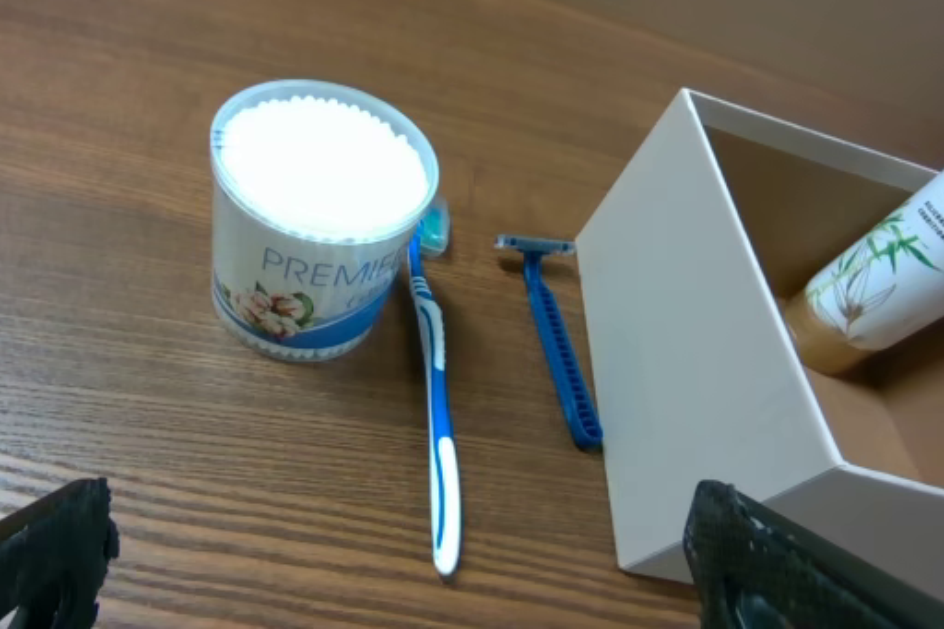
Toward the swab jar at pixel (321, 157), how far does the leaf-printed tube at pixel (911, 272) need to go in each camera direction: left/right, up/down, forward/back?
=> Left: 10.5 in, up: 1.4 in, back: 2.6 in
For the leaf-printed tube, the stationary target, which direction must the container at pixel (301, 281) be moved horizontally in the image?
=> Right
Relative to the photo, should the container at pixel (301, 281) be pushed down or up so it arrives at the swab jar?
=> Up
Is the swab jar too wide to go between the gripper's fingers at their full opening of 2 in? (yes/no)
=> Yes
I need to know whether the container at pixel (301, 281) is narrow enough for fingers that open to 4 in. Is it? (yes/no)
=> Yes
